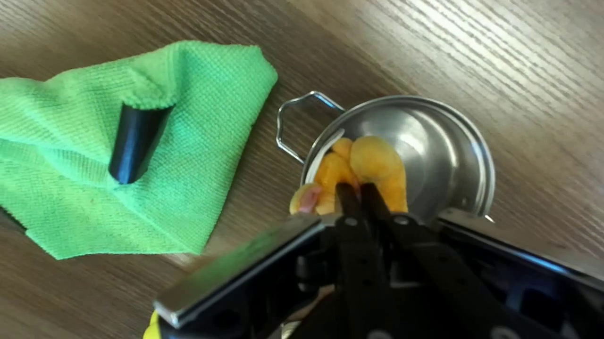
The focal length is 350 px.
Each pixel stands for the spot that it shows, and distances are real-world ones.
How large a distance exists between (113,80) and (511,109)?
21.6 cm

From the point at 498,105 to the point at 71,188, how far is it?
0.860 ft

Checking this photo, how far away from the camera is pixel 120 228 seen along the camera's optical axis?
225 mm

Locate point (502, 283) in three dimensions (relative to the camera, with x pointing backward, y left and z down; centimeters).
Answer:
(-11.0, -6.3, 3.6)

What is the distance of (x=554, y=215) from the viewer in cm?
21.7

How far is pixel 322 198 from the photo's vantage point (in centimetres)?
16.2

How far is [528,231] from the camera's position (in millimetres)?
219

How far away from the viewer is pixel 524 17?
0.185 m

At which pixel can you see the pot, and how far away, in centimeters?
[437,165], 20.5 centimeters

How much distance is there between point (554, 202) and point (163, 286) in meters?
0.261

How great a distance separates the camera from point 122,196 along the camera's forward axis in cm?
18.1

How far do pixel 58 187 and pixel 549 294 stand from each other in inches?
9.95

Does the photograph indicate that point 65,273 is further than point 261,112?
Yes

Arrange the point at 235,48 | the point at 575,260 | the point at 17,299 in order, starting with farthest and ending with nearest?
1. the point at 17,299
2. the point at 235,48
3. the point at 575,260

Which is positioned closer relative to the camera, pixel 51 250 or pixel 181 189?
pixel 181 189

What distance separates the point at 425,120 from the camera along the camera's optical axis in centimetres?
19.7

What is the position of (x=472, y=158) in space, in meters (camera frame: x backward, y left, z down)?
(-0.196, -0.096, -0.007)

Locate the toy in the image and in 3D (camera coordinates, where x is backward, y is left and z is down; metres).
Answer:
(377, 162), at (-0.164, -0.035, -0.004)

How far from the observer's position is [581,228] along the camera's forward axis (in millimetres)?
219
